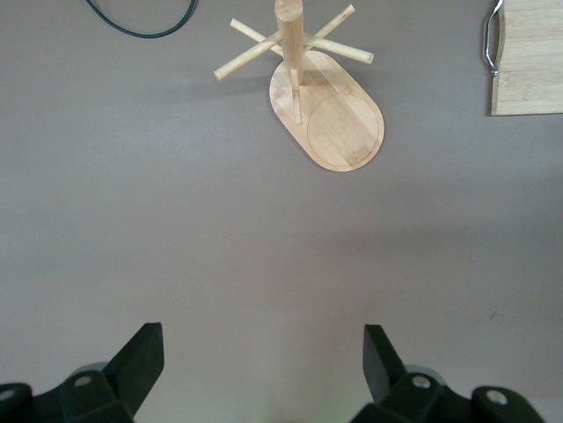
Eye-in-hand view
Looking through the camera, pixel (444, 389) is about 10.3 cm away.
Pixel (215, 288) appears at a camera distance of 64.2 cm.
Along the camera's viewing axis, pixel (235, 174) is 60.3 cm out.
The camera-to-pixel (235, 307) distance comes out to 64.7 cm.
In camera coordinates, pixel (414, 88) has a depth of 56.5 cm.
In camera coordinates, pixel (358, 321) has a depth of 64.0 cm.
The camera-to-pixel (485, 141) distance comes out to 57.4 cm.
